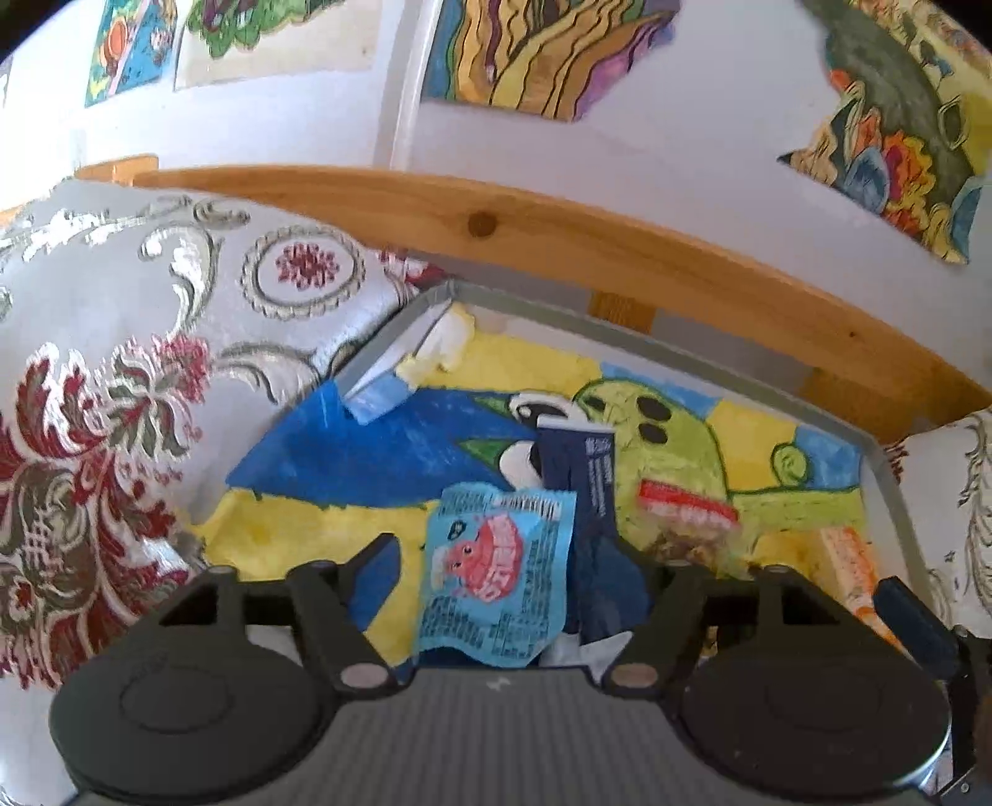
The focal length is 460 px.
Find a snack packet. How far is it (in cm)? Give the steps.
Pixel: (497, 549)
Opposite edges: (427, 568), (565, 582)
Apparent size = √((565 - 427)² + (582 - 568)²) = 139 px
Real size ≈ 5.6 cm
Distance = focal length × real size / apparent size = 460 × 5.6 / 139 = 18.5 cm
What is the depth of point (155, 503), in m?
0.153
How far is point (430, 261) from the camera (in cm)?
30.8
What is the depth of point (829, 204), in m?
0.276
